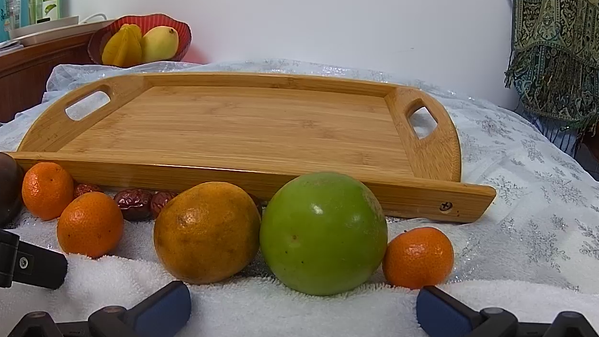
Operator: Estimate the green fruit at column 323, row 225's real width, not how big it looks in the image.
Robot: approx. 5.4 centimeters
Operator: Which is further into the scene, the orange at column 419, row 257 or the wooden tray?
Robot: the wooden tray
